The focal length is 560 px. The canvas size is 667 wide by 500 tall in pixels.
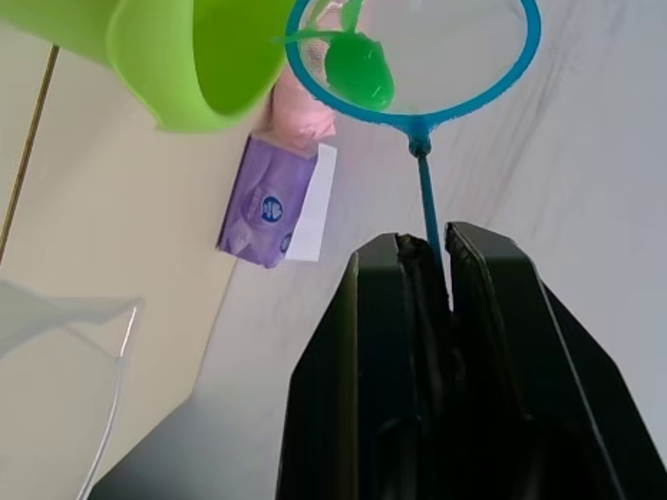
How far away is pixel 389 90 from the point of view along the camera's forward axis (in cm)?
16.0

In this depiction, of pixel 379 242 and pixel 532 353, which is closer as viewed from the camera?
pixel 532 353

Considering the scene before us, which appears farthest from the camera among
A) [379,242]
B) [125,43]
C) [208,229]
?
[208,229]

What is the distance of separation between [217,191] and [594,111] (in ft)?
1.264

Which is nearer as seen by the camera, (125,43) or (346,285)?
(346,285)

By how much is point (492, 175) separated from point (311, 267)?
0.220 meters

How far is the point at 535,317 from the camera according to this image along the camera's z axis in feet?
0.214

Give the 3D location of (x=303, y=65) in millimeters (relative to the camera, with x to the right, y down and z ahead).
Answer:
(-8, -52, 158)

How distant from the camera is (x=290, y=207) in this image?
0.517 meters

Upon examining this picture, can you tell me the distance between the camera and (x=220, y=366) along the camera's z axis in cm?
68.0

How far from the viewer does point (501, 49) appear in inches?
6.25

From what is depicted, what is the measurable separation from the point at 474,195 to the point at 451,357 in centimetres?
54.5

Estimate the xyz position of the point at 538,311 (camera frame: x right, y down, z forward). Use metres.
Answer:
(0.024, 0.007, 0.066)

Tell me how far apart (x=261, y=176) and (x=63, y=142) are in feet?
0.861

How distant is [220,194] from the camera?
0.495 metres

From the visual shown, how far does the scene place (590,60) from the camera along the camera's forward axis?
0.557 metres

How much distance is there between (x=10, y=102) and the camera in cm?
21.2

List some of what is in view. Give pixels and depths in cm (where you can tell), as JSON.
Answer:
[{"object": "green fish", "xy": [357, 68], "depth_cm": 16.3}, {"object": "net", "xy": [412, 30]}]
